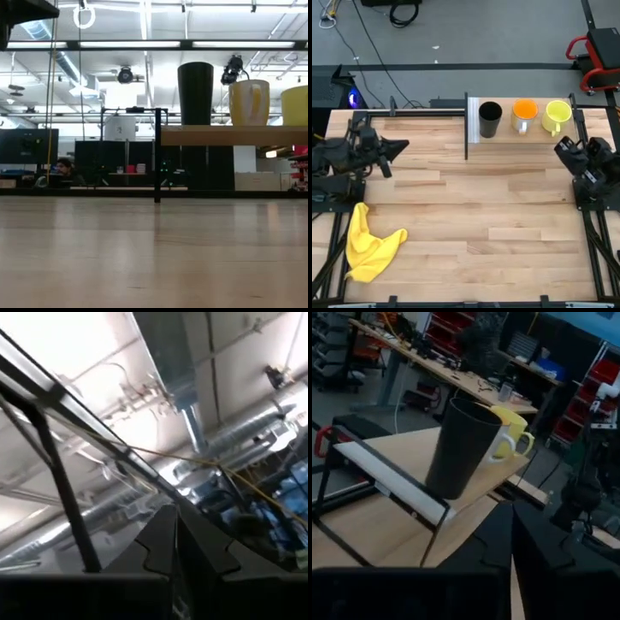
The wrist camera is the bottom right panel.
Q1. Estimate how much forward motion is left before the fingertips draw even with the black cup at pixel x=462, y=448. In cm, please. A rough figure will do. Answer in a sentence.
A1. The black cup at pixel x=462, y=448 lies ahead of the gripper tips, along the gripper axis, by 25 cm.

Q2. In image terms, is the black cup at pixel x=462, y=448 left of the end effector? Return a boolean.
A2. True

